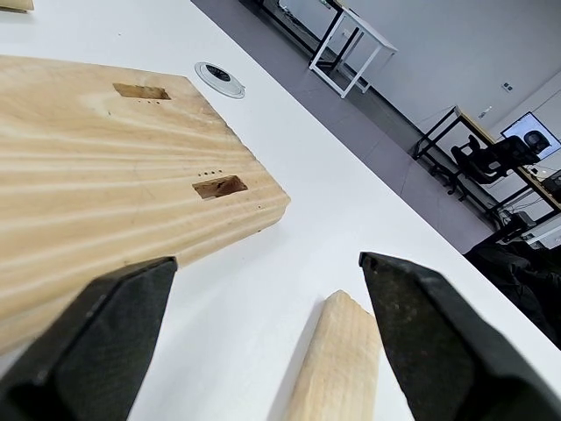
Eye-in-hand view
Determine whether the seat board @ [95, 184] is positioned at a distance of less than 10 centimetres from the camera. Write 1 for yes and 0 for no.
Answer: 0
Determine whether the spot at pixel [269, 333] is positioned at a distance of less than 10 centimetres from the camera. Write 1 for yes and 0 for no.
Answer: 0
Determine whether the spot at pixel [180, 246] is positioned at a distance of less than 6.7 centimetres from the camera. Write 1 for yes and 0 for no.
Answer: 0
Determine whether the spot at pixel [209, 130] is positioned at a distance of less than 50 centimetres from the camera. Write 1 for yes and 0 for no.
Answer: 1
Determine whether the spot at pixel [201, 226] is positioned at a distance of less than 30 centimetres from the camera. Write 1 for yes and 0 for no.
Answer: 1
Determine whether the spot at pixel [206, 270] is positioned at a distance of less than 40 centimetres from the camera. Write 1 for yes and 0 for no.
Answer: 1
